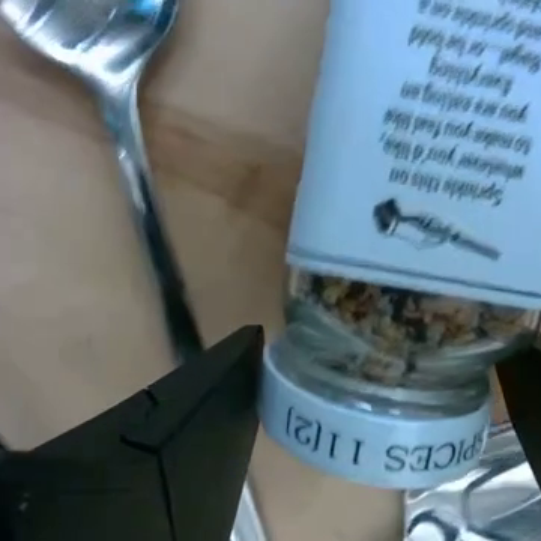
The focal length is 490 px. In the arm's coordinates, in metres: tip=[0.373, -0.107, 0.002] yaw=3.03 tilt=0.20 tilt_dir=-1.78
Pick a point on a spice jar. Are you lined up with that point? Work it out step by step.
Spice jar: at (445, 179)
Spot straight below the gripper: (393, 351)
Error right in the image ~ 0.003 m
Error up in the image ~ 0.038 m
Image right, in the arm's axes = (cos(yaw), sin(yaw)) = (cos(3.03), sin(3.03)) = (-0.994, 0.111)
Image up, in the arm's axes = (-sin(yaw), cos(yaw)) = (-0.111, -0.994)
Move = error right * image right + error up * image up = 0.003 * (-0.994, 0.111) + 0.038 * (-0.111, -0.994) = (-0.007, -0.037) m
New position = tip + move = (0.373, -0.107) + (-0.007, -0.037) = (0.366, -0.144) m
Length of the move = sqrt((-0.007)**2 + (-0.037)**2) = 0.038 m
Lined up (within 0.02 m)? 0.038 >= 0.02, so no
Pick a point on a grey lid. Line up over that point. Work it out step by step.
Grey lid: at (377, 436)
Spot straight below the gripper: (393, 351)
Error right in the image ~ -0.006 m
Error up in the image ~ -0.003 m
Image right, in the arm's axes = (cos(yaw), sin(yaw)) = (cos(3.03), sin(3.03)) = (-0.994, 0.111)
Image up, in the arm's axes = (-sin(yaw), cos(yaw)) = (-0.111, -0.994)
Move = error right * image right + error up * image up = -0.006 * (-0.994, 0.111) + (-0.003) * (-0.111, -0.994) = (0.006, 0.002) m
New position = tip + move = (0.373, -0.107) + (0.006, 0.002) = (0.379, -0.105) m
Length of the move = sqrt(0.006**2 + 0.002**2) = 0.006 m
Lined up to begin with (within 0.02 m)? 0.006 < 0.02, so yes
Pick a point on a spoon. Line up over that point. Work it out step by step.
Spoon: at (123, 90)
Spot straight below the gripper: (393, 351)
Error right in the image ~ -0.057 m
Error up in the image ~ 0.056 m
Image right, in the arm's axes = (cos(yaw), sin(yaw)) = (cos(3.03), sin(3.03)) = (-0.994, 0.111)
Image up, in the arm's axes = (-sin(yaw), cos(yaw)) = (-0.111, -0.994)
Move = error right * image right + error up * image up = -0.057 * (-0.994, 0.111) + 0.056 * (-0.111, -0.994) = (0.050, -0.062) m
New position = tip + move = (0.373, -0.107) + (0.050, -0.062) = (0.423, -0.169) m
Length of the move = sqrt(0.050**2 + (-0.062)**2) = 0.080 m
Lined up to begin with (within 0.02 m)? 0.080 >= 0.02, so no
